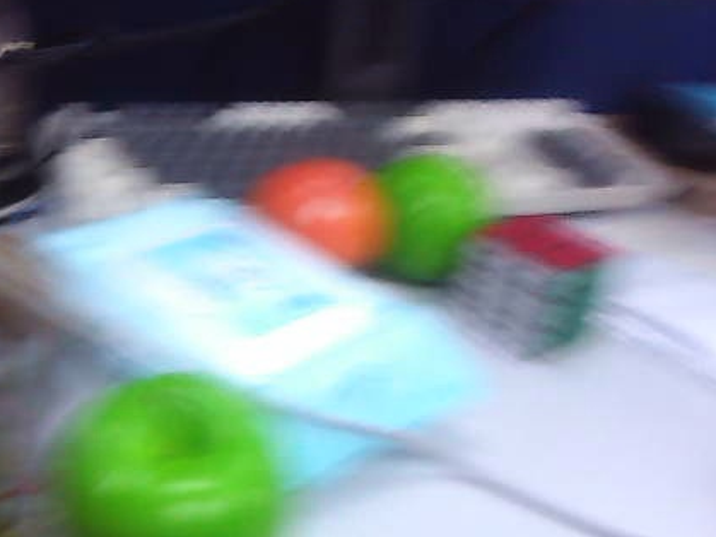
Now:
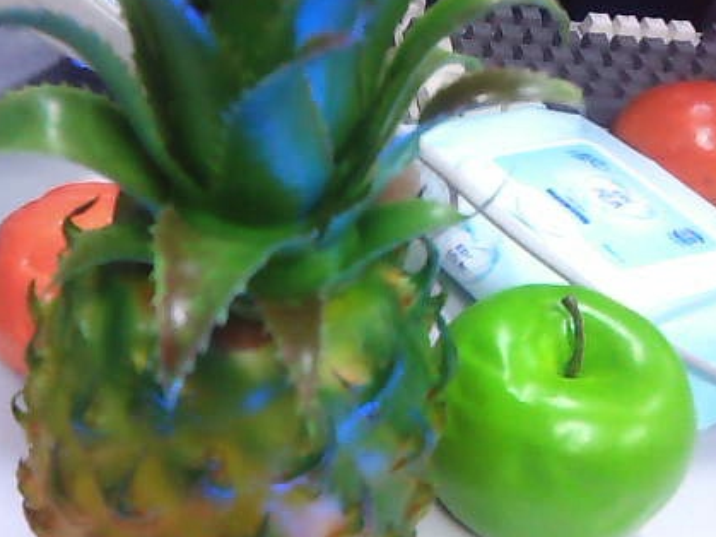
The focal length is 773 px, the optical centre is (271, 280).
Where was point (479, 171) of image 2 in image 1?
[118, 270]
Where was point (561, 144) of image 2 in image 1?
[193, 235]
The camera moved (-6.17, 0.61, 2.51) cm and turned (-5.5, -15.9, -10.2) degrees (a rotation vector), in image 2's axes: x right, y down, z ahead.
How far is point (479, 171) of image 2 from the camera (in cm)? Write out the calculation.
Same point in image 1: (118, 270)
Lens distortion: small
With the camera's turn undone = (118, 270) rotated by (5.5, 15.9, 10.2) degrees = (344, 188)
Shift in x = 344 - 479 = -135 px
Pixels from centre = 344 - 271 = 73 px
Depth = (focal length * move right - pixels from centre * move ahead) / shift = (773 * (-6.17) - 73 * 2.51) / (-135) = (-4769.41 - 183.23) / (-135) = -4952.64 / (-135) = 36.7 cm
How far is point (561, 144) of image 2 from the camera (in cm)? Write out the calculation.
Same point in image 1: (193, 235)
Lens distortion: small
With the camera's turn undone = (193, 235) rotated by (5.5, 15.9, 10.2) degrees = (425, 165)
Shift in x = 425 - 561 = -136 px
Pixels from centre = 425 - 271 = 154 px
Depth = (focal length * move right - pixels from centre * move ahead) / shift = (773 * (-6.17) - 154 * 2.51) / (-136) = (-4769.41 - 386.54) / (-136) = -5155.95 / (-136) = 37.9 cm
